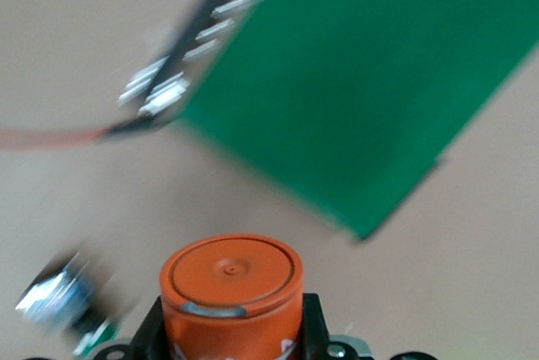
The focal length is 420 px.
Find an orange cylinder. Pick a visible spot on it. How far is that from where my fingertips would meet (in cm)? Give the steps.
Where the fingertips would meet: pixel (238, 316), depth ~ 16.4 cm
Orange cylinder: pixel (231, 288), depth ~ 12.3 cm
Forward = object depth - fingertip depth = 12.3 - 16.4 = -4.1 cm
Right of the fingertips ~ 0.1 cm
Down from the fingertips ~ -2.4 cm
Distance = sqrt(forward**2 + right**2 + down**2) = sqrt((-4.1)**2 + 0.1**2 + (-2.4)**2) = 4.8 cm
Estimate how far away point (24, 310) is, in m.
0.366
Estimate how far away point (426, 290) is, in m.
0.394
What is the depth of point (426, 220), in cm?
36.5
